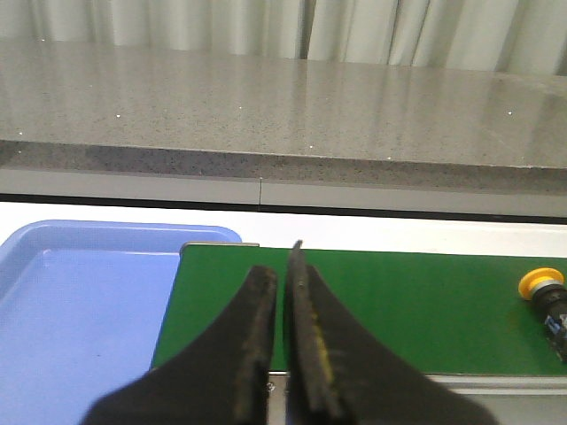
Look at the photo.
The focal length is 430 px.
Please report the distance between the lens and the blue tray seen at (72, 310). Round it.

Approx. 18 inches.

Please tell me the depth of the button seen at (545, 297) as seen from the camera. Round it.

Approx. 15 inches.

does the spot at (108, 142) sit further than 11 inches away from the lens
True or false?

True.

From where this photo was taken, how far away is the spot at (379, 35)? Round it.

Approx. 43 inches.

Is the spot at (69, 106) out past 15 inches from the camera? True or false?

True.

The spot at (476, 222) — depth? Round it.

Approx. 26 inches.

